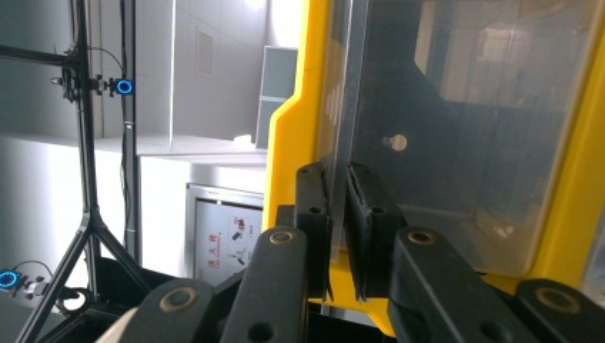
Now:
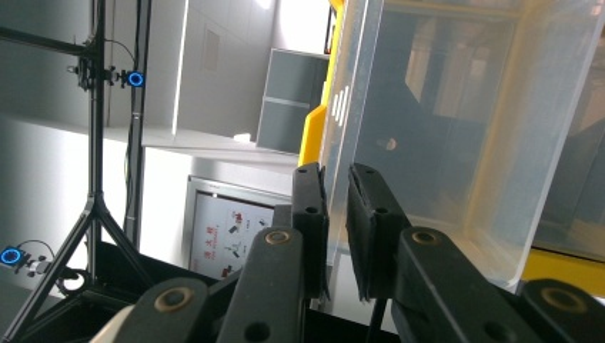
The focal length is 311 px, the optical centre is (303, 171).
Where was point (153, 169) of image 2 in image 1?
[150, 179]
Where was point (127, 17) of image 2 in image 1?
[112, 23]
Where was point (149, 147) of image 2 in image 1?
[144, 157]
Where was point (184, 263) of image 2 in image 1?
[189, 274]
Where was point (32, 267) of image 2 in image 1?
[29, 289]
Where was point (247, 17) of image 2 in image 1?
[239, 16]
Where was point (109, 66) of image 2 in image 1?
[95, 75]
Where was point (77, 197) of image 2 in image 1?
[72, 215]
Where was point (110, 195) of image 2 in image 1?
[105, 209]
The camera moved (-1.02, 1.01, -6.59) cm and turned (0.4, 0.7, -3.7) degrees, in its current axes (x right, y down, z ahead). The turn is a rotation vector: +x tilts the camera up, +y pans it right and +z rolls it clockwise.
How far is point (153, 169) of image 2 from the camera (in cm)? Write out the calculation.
Same point in image 1: (150, 179)
Lens distortion: small
With the camera's turn undone = (150, 179) rotated by (-0.4, -0.7, 3.7) degrees = (145, 171)
Disparity in x = 145 - 153 = -8 px, too small to triangulate
Depth by eye ≈ 165.3 cm
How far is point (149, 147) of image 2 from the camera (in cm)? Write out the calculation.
Same point in image 1: (144, 157)
Lens distortion: small
With the camera's turn undone = (144, 157) rotated by (-0.4, -0.7, 3.7) degrees = (140, 149)
Disparity in x = 140 - 149 = -9 px, too small to triangulate
Depth by eye ≈ 165.0 cm
